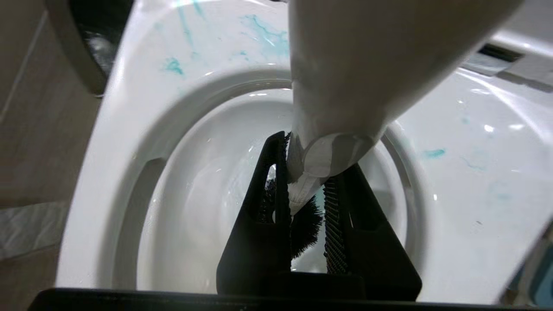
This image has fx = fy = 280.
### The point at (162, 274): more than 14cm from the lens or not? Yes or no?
Yes

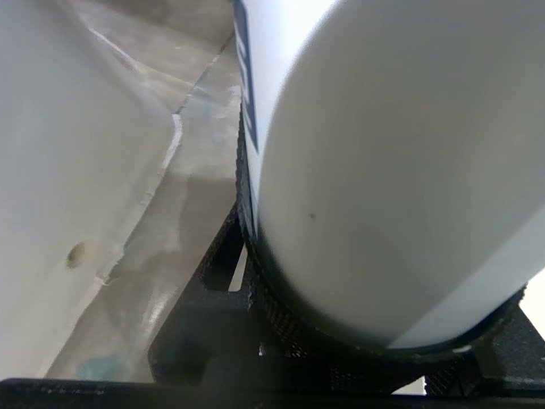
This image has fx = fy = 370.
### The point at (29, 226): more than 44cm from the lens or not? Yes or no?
No

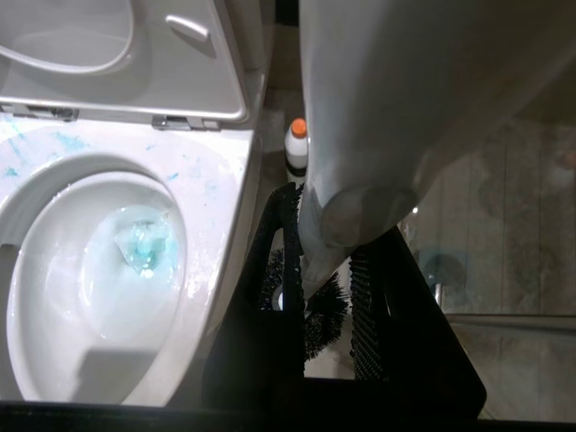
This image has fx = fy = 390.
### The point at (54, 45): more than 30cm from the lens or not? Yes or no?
Yes

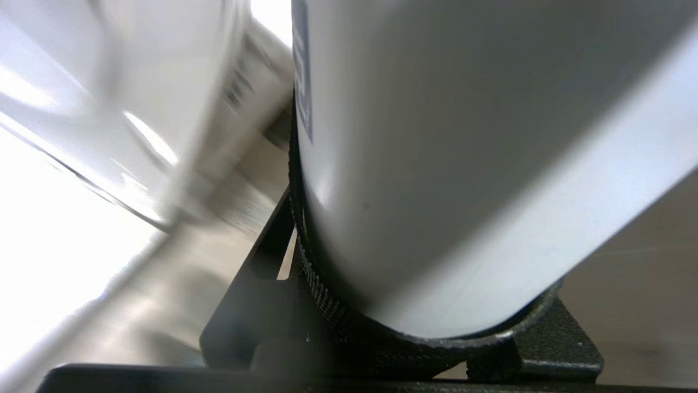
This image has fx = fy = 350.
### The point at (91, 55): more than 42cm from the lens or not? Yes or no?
No

